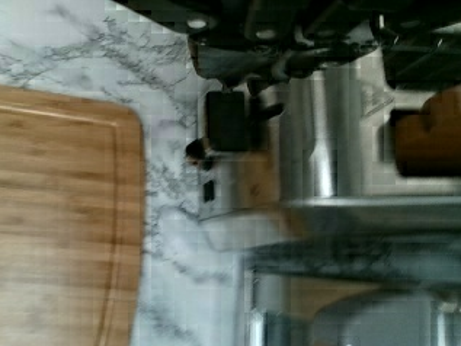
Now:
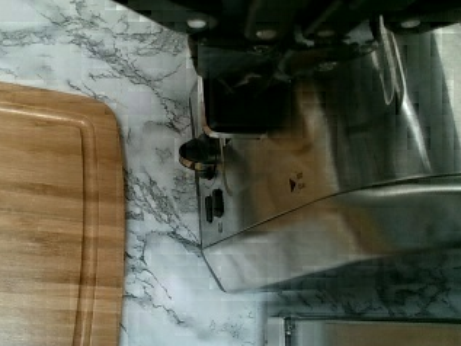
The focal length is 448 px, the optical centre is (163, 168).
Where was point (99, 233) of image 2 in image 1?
[126, 208]
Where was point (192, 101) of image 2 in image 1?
[198, 103]
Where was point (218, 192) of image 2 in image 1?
[211, 183]
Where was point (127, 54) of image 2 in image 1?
[148, 64]
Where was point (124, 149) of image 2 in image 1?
[144, 142]
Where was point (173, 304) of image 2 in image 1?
[178, 258]
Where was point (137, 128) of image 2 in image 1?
[154, 125]
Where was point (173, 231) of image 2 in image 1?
[179, 206]
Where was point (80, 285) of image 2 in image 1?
[112, 244]
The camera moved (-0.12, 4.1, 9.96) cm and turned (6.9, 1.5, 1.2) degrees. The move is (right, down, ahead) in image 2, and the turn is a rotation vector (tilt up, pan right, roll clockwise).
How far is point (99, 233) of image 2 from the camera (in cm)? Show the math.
Same point in image 1: (126, 208)
Lens distortion: small
Without the rotation = (126, 208) rotated by (-6.9, -1.5, -1.2) degrees = (115, 264)
Disparity in y = 264 - 233 = 31 px
Pixels from centre = 264 - 168 = 96 px
Depth = (focal length * move down - pixels from centre * move ahead) / disparity = (448 * 4.1 - 96 * 9.96) / 31 = (1836.8 - 956.16) / 31 = 880.64 / 31 = 28.4 cm
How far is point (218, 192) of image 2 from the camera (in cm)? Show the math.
Same point in image 1: (211, 183)
Lens distortion: small
Without the rotation = (211, 183) rotated by (-6.9, -1.5, -1.2) degrees = (201, 236)
Disparity in y = 236 - 192 = 44 px
Pixels from centre = 236 - 168 = 68 px
Depth = (focal length * move down - pixels from centre * move ahead) / disparity = (448 * 4.1 - 68 * 9.96) / 44 = (1836.8 - 677.28) / 44 = 1159.52 / 44 = 26.4 cm
